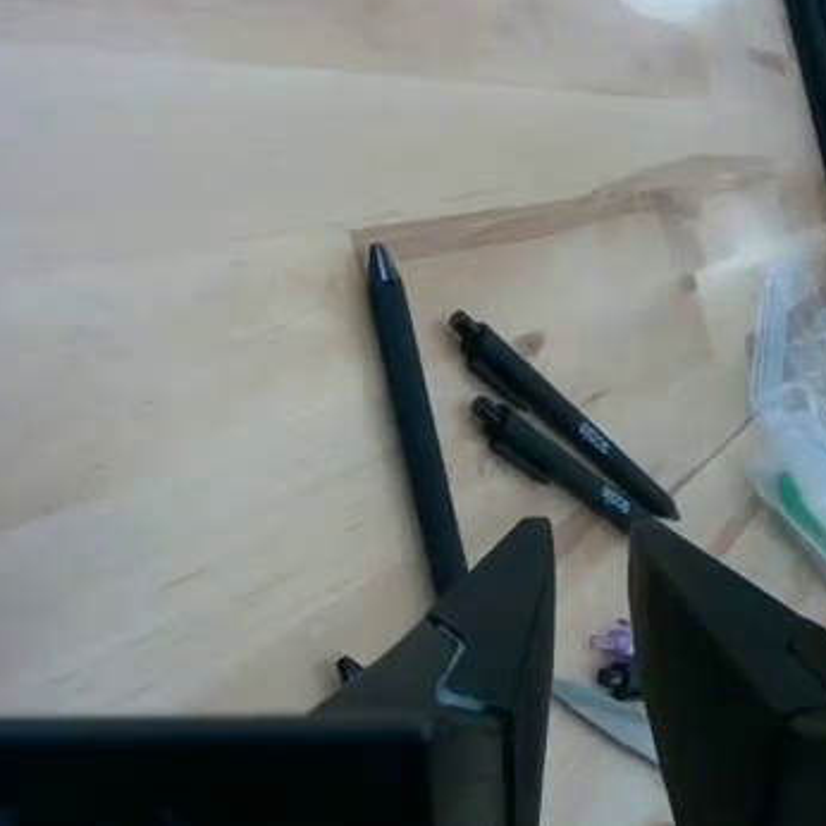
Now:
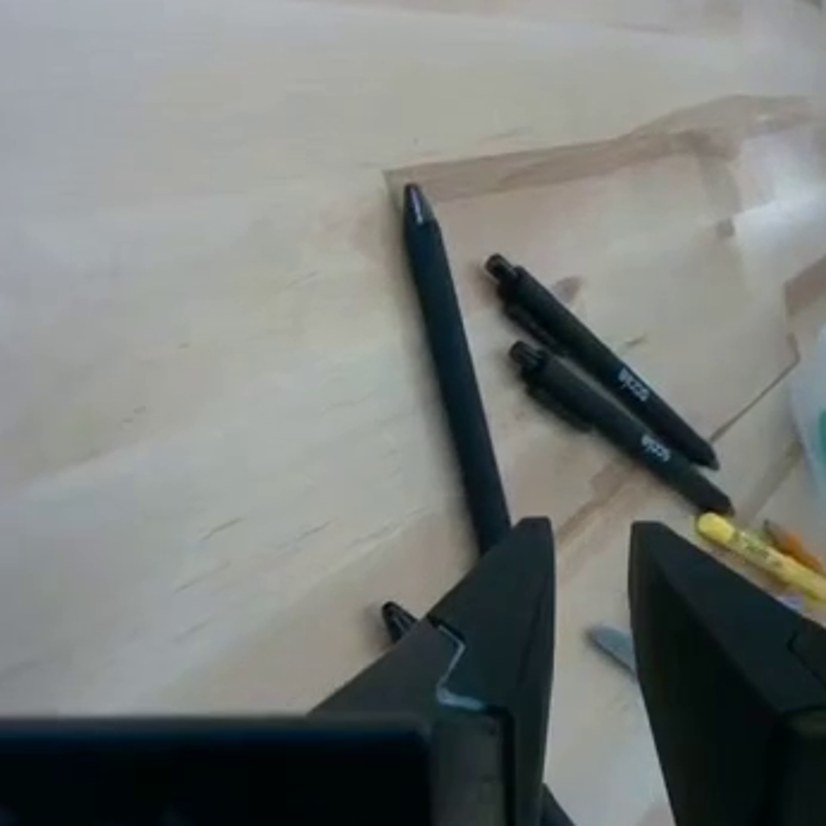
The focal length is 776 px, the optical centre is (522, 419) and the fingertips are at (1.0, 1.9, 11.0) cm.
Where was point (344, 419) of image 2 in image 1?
[305, 473]
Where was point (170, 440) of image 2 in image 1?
[130, 494]
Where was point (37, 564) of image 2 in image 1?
out of view
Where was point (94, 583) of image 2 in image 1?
[47, 637]
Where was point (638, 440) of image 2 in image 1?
[598, 492]
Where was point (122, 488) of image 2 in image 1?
[81, 541]
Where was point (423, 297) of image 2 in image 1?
[386, 353]
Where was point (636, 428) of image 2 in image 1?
[596, 480]
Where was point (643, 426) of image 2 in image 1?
[603, 478]
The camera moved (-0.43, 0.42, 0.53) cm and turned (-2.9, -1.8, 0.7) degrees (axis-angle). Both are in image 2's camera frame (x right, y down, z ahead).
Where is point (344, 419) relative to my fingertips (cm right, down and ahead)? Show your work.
In image 1: (305, 473)
Lens distortion: small
With the camera's turn undone = (305, 473) rotated by (2.9, 1.8, -0.7) degrees = (332, 436)
Disparity in y = 436 - 419 = 17 px
Pixels from centre = 436 - 419 = 17 px
Depth = (focal length * move down - pixels from centre * move ahead) / disparity = (776 * 0.42 - 17 * 0.53) / 17 = (325.92 - 9.01) / 17 = 316.91 / 17 = 18.6 cm
Right of the camera = (x - centre x) * depth / focal length = (344 - 522) * 18.6 / 776 = -4.3 cm
Down from the camera = (y - centre y) * depth / focal length = (419 - 419) * 18.6 / 776 = 0.0 cm
From the fingertips = (right, down, depth) - fingertips = (-4.3, 0.0, 18.6) - (1.0, 1.9, 11.0) = (-5.3, -1.9, 7.6) cm
Would the fingertips close on that exact spot? no
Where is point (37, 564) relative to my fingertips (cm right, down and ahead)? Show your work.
In image 1: out of view, so can't triangulate
Estimated depth ~ 13.4 cm
Right of the camera = (x - centre x) * depth / focal length = (37 - 522) * 13.4 / 776 = -8.4 cm
Down from the camera = (y - centre y) * depth / focal length = (564 - 419) * 13.4 / 776 = 2.5 cm
From the fingertips = (right, down, depth) - fingertips = (-8.4, 2.5, 13.4) - (1.0, 1.9, 11.0) = (-9.4, 0.6, 2.4) cm
Would the fingertips close on that exact spot? no
